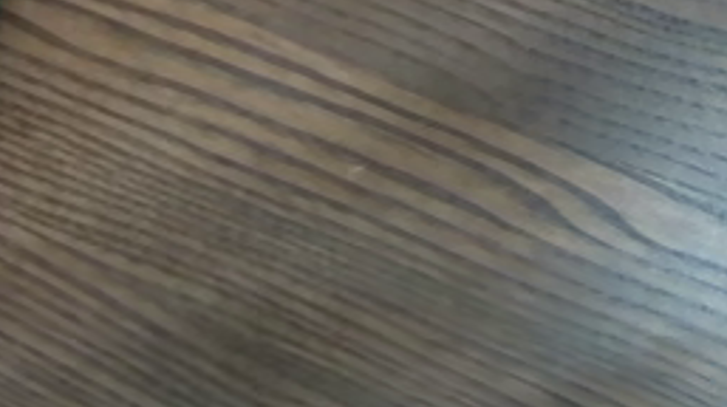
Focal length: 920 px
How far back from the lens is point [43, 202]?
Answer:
24.6 centimeters.
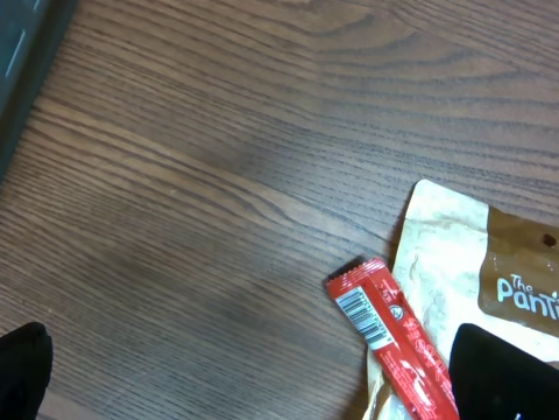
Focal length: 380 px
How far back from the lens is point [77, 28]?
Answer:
22.3 centimeters.
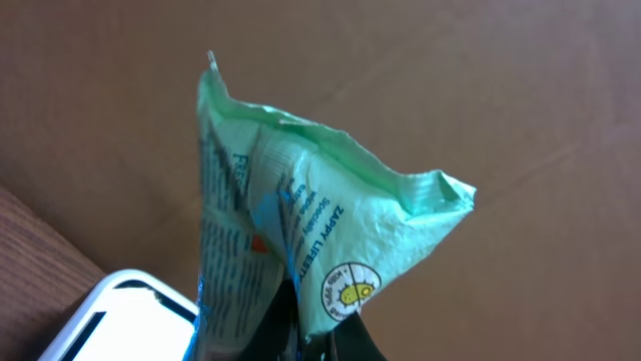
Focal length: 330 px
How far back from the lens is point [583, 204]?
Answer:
26.0 centimeters.
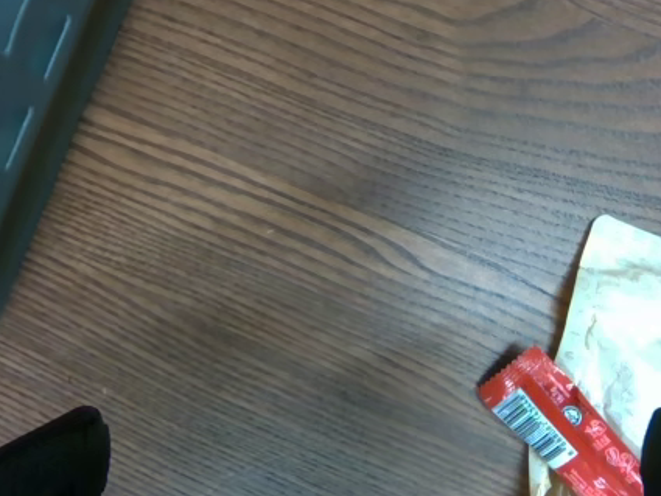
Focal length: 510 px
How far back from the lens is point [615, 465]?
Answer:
18.3 centimeters.
